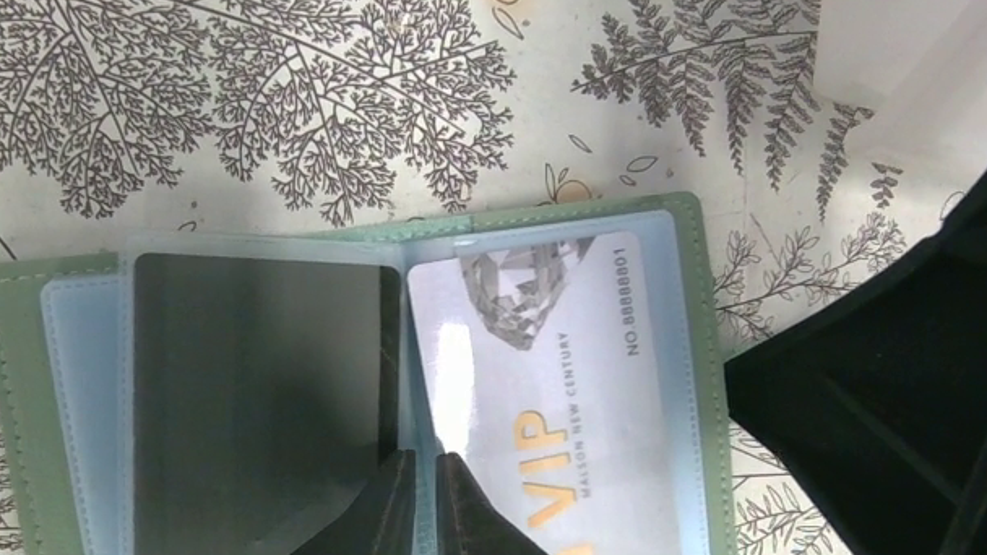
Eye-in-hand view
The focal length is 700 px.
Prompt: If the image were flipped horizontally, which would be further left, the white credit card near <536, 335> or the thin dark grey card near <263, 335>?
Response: the white credit card

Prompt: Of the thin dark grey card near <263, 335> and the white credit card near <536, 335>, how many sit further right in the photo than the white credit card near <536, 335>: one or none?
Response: none

